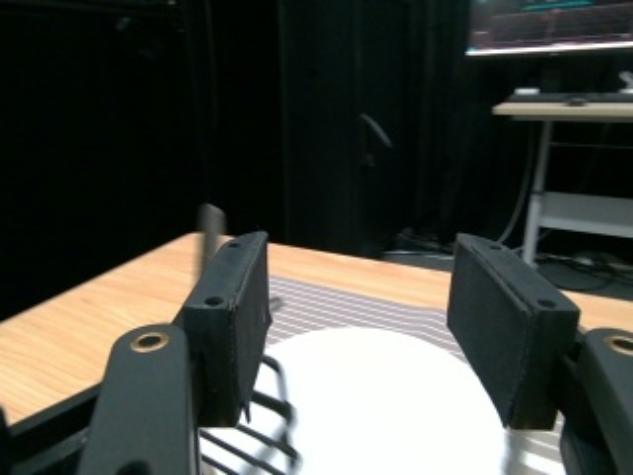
**Question:** Out of pixel (101,90) and pixel (465,157), which one is the farther away?
**Answer:** pixel (465,157)

**Question:** Pixel (388,105) vs the desk at (618,111), which is nearer the lens?
**Answer:** desk at (618,111)

**Question:** which one closer to camera, pixel (88,76) or pixel (574,137)?
**Answer:** pixel (88,76)

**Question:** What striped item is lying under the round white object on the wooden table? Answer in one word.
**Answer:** placemat

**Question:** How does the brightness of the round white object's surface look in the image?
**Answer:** overexposed, washed out

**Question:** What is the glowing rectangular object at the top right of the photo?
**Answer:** a computer monitor

